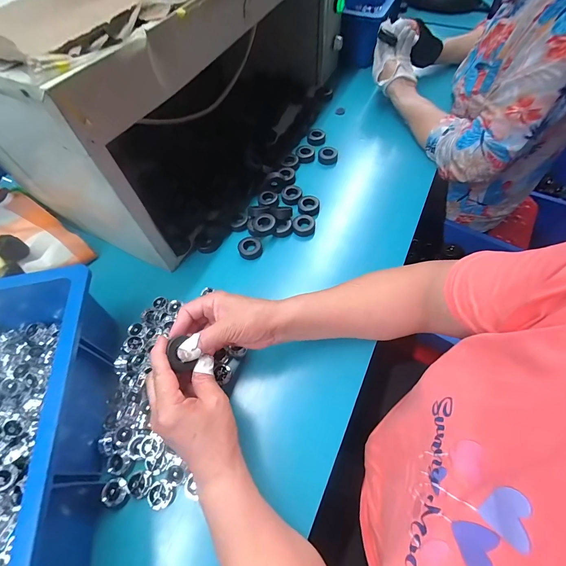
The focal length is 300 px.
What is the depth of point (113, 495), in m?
0.314
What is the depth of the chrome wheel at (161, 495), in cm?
32.0
